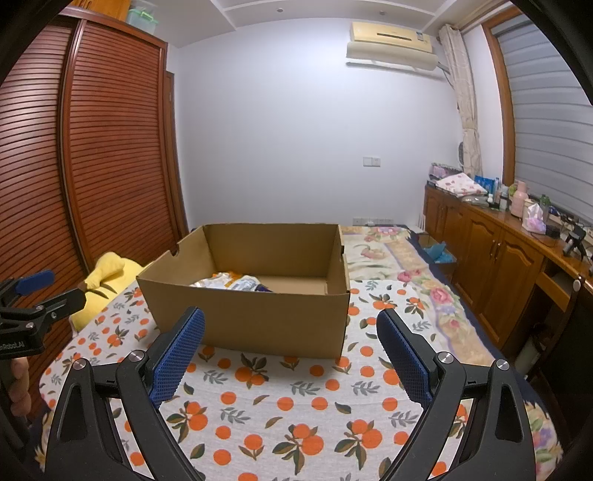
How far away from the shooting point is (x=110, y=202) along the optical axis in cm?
78.6

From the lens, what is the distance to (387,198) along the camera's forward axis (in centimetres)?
208.8

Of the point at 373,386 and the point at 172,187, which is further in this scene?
the point at 172,187

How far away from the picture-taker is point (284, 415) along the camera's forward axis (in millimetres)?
218

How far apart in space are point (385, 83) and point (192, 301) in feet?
7.597

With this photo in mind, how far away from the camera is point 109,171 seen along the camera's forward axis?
75.4 centimetres

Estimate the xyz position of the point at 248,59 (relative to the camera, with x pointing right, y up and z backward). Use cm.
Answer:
(-40.8, 179.9, -163.7)

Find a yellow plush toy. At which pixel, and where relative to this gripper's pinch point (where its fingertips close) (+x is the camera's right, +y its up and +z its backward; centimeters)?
(108, 273), offset (-63.1, -6.3, -46.9)

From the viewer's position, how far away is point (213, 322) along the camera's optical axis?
0.960ft

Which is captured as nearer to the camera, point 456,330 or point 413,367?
point 413,367

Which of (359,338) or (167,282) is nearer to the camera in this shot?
(359,338)

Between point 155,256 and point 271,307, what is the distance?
45.17 inches

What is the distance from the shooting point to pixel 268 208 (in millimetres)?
2263

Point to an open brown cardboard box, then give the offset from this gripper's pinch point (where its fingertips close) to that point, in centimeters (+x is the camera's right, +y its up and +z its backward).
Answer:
(256, 318), offset (-4.4, -5.5, -14.5)

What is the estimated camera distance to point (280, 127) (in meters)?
1.920

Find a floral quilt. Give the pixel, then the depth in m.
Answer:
(389, 259), 1.121 m

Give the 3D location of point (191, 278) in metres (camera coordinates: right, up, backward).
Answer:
(-0.201, -0.068, -0.432)

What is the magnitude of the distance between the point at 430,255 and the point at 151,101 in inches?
87.81

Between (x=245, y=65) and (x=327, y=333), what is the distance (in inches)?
93.18

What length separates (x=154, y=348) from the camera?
74 mm
